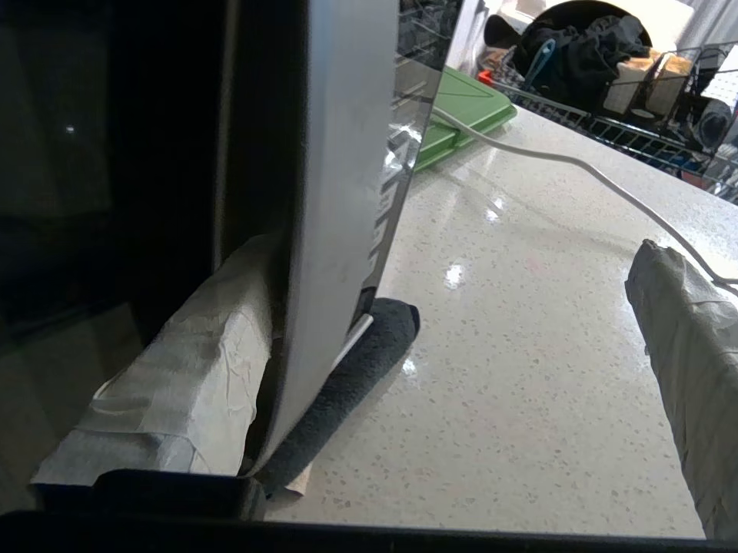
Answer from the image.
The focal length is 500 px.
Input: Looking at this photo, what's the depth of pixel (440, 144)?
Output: 50 cm.
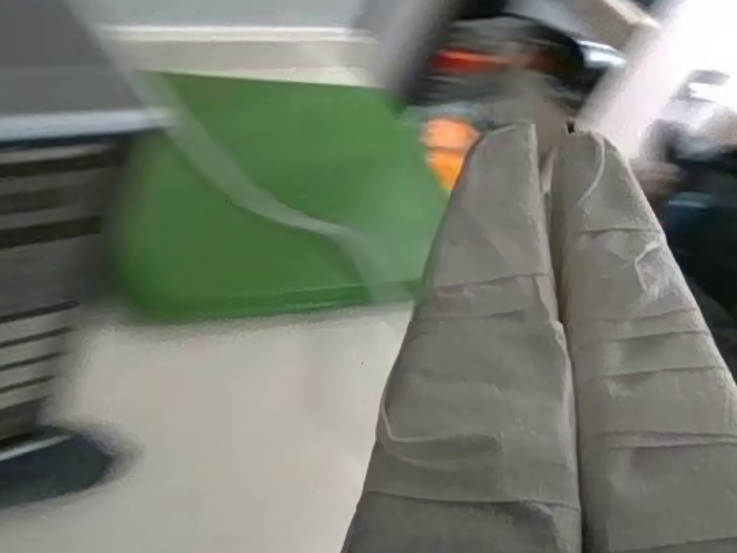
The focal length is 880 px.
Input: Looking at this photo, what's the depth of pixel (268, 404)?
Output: 67 cm.
